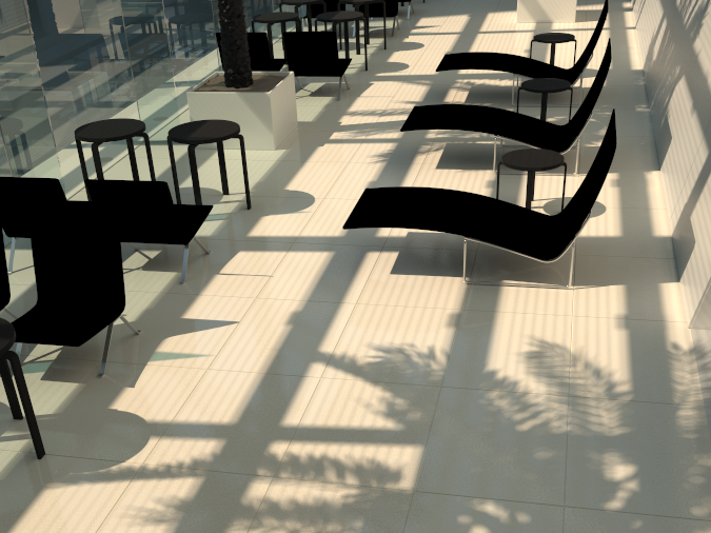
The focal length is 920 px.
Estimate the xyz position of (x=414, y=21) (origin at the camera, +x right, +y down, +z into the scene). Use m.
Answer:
(1.06, -4.36, 17.61)

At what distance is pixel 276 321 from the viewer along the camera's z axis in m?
6.99

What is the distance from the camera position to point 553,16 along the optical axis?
1682 centimetres

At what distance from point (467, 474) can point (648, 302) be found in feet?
8.52

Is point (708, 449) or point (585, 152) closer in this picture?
point (708, 449)

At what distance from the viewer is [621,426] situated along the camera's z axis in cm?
552

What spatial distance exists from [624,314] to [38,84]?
532 centimetres

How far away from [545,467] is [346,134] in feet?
22.6

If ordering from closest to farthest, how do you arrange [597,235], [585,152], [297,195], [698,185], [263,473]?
[263,473] < [698,185] < [597,235] < [297,195] < [585,152]

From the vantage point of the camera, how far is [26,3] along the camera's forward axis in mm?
8993

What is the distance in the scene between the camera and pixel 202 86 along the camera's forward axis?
11.2m

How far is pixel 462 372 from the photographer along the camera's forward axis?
6.19m

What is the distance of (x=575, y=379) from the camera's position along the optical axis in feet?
19.8

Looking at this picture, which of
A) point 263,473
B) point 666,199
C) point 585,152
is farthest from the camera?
point 585,152

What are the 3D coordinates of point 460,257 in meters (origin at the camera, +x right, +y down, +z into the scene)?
(0.89, -0.06, 7.93)

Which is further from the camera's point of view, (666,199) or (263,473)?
(666,199)

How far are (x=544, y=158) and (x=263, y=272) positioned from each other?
109 inches

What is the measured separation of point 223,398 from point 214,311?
1320mm

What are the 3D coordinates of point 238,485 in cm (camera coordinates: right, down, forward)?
(-67, 125, 514)

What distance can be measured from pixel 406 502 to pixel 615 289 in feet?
10.2

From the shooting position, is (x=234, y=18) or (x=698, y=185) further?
(x=234, y=18)

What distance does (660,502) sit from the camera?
484 cm

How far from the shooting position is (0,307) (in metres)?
6.80
